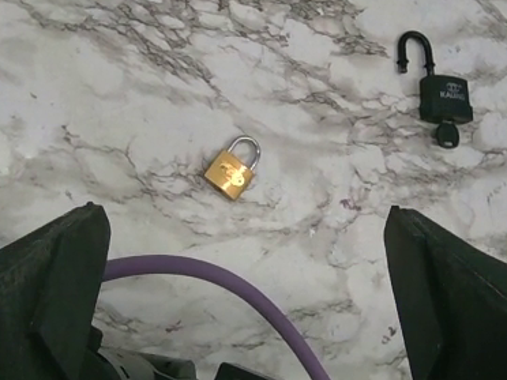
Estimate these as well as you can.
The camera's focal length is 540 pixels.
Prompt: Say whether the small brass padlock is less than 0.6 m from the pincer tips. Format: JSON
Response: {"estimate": true}

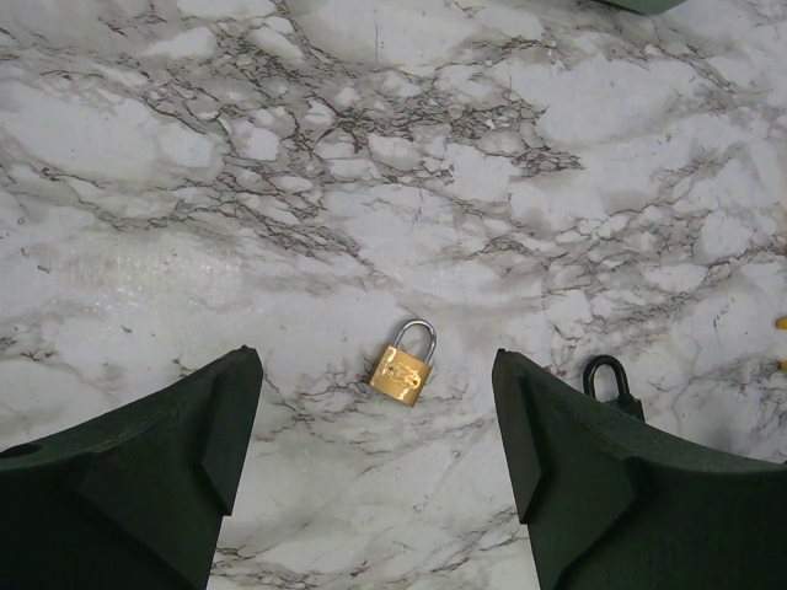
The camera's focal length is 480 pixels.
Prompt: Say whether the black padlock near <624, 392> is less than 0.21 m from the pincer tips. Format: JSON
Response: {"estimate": false}

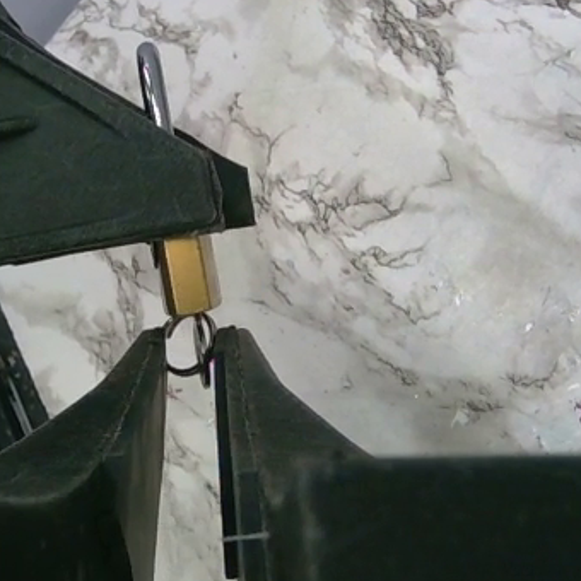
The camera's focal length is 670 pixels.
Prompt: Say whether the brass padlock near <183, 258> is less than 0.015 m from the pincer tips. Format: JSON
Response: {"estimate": false}

